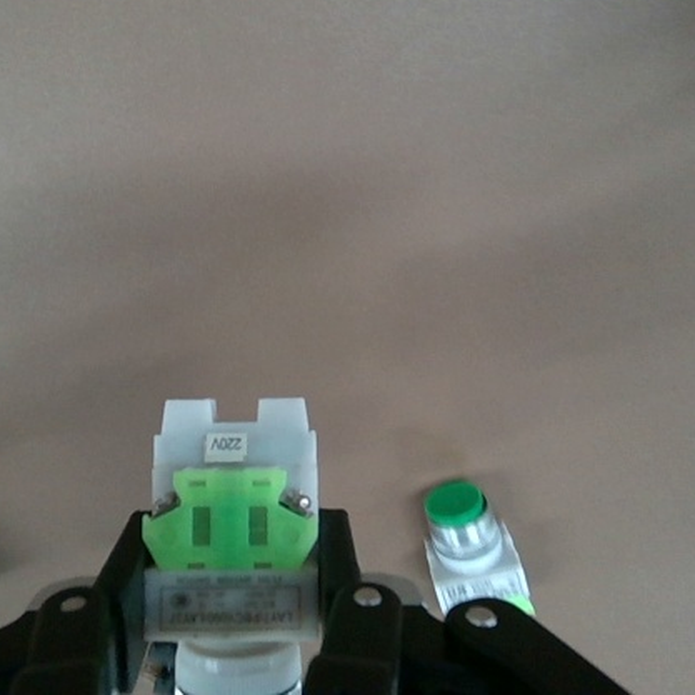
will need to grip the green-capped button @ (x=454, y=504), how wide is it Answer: 24 mm
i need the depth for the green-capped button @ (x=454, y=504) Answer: 266 mm
